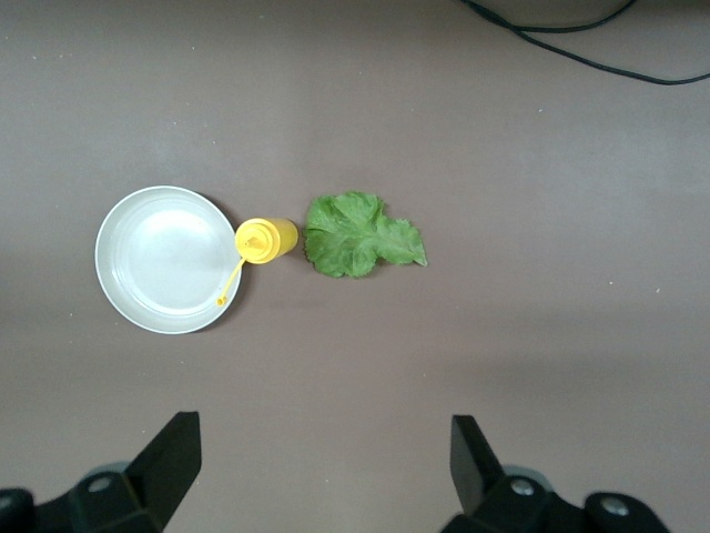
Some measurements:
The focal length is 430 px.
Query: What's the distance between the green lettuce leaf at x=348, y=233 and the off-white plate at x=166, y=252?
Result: 252 mm.
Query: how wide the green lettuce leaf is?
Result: 141 mm.
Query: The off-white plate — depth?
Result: 584 mm.
